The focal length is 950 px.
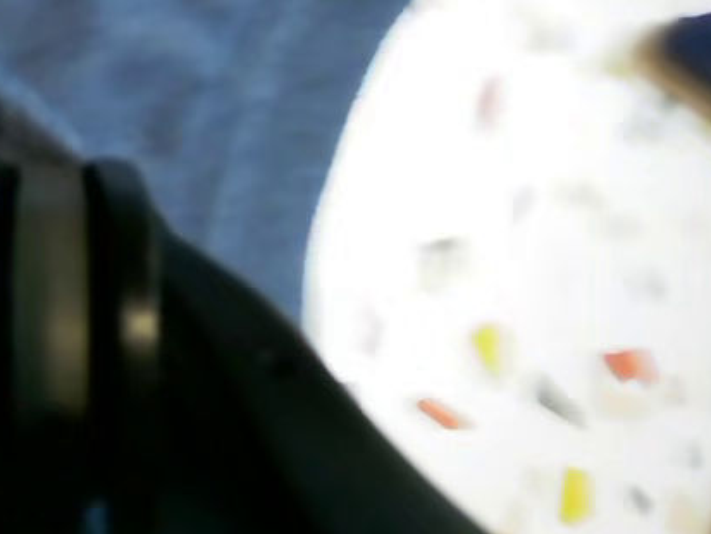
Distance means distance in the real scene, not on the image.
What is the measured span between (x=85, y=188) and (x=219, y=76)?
2.88 inches

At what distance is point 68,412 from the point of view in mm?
87

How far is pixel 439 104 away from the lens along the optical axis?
0.683 feet

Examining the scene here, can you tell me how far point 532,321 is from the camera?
0.726 feet

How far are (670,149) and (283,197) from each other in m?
0.119

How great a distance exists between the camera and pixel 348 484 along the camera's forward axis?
7.0cm

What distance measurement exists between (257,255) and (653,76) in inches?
5.06

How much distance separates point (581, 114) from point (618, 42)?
0.024 metres

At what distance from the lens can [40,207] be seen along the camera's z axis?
0.095 metres

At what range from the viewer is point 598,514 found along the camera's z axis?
23.0 centimetres

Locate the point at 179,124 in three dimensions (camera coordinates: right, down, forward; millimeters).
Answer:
(-30, -25, 162)

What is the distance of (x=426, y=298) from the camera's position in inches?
7.94

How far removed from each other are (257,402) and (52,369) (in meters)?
0.023

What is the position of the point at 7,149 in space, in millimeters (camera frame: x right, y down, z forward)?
(-46, -16, 118)

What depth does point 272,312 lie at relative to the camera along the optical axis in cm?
9.0

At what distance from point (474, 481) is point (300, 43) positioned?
94mm

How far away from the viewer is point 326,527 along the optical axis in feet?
0.215

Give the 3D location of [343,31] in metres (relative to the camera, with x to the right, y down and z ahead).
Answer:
(-0.003, -0.046, 0.190)
